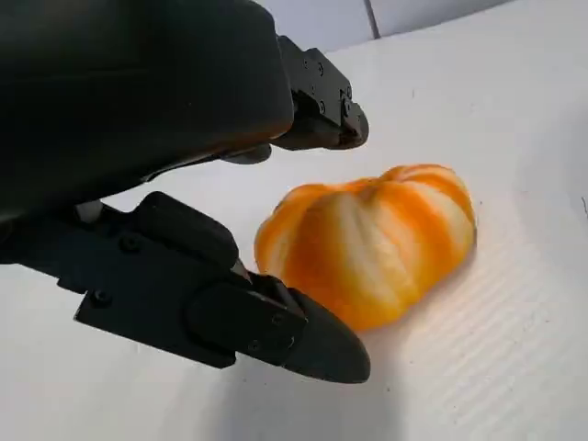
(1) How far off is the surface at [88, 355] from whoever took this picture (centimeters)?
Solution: About 23.9 cm.
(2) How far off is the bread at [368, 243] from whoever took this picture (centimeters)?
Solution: About 14.6 cm.
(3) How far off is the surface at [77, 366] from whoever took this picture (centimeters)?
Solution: About 23.6 cm.
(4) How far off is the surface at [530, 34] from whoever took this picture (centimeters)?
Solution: About 31.5 cm.
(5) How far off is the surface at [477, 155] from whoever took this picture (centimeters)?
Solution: About 23.0 cm.
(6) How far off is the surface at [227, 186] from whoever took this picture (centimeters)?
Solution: About 34.0 cm.
